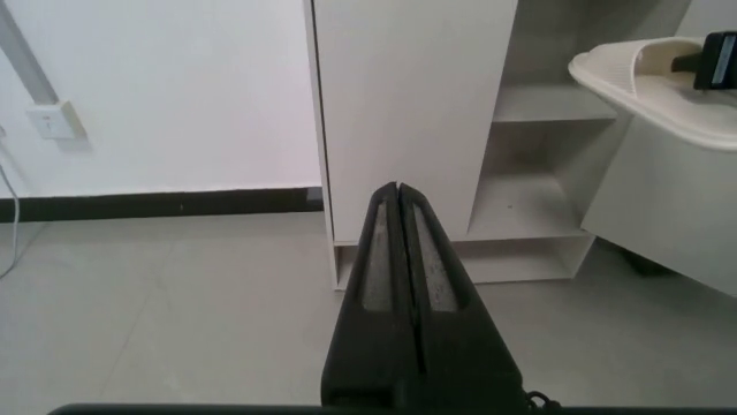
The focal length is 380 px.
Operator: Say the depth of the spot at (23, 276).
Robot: 33.3 inches
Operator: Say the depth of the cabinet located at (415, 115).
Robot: 22.1 inches
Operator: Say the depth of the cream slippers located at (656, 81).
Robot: 14.6 inches
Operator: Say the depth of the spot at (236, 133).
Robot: 34.0 inches
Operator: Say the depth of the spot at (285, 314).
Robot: 30.6 inches
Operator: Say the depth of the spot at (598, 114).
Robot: 24.8 inches
